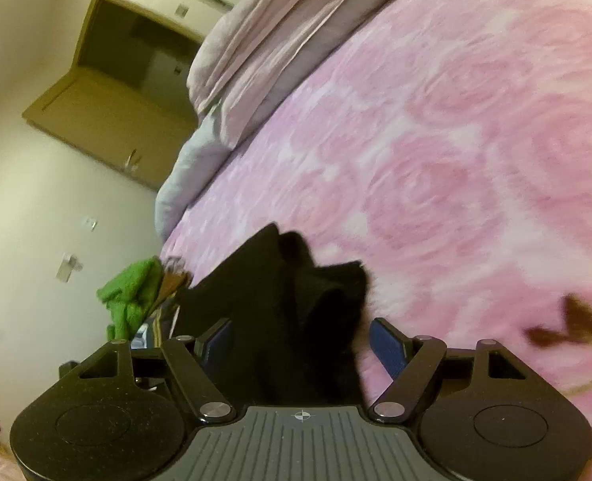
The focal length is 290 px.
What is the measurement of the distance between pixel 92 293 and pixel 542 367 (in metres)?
1.980

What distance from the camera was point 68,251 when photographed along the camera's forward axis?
4.848 ft

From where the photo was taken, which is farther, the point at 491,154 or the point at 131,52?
the point at 131,52

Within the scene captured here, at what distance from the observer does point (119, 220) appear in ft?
5.907

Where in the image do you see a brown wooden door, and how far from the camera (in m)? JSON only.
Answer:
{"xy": [116, 98], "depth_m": 1.990}

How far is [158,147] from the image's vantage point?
2095mm

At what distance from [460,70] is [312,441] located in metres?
0.267

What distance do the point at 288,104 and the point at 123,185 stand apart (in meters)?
1.820

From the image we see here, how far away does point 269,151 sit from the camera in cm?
53.7

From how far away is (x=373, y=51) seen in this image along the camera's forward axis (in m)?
0.371

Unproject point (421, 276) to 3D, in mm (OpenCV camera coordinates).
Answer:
(66, 18, 145)

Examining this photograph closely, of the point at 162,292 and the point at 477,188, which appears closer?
the point at 477,188

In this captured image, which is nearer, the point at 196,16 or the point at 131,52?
the point at 196,16

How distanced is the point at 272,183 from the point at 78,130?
7.154 ft

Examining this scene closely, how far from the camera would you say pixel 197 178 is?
0.951 meters

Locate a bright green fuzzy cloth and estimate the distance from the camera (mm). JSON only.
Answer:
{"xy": [130, 292], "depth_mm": 600}

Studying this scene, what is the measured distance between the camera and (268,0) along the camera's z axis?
1.578 ft

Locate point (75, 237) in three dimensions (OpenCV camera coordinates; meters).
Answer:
(-1.442, -0.032, 1.545)

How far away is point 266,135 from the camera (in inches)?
24.64

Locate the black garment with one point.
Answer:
(287,296)
